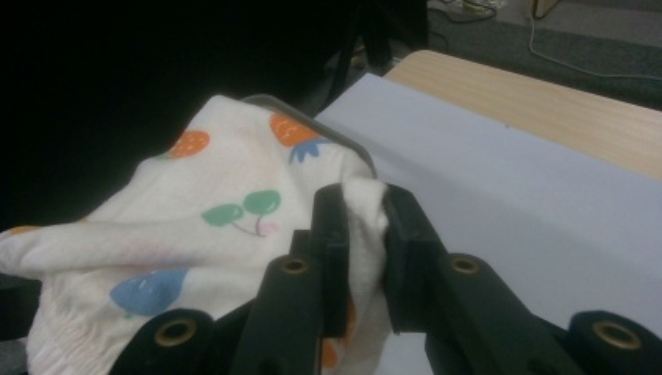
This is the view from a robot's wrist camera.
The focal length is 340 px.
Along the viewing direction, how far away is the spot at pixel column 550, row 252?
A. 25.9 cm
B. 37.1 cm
A
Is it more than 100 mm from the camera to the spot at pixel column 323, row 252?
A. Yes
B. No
B
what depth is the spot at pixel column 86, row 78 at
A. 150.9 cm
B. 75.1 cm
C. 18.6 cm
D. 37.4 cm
B
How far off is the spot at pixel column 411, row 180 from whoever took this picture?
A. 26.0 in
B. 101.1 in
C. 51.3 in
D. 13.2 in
D
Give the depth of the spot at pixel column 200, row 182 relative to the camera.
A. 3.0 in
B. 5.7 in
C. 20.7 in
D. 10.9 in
B
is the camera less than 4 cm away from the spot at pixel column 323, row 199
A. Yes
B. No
B
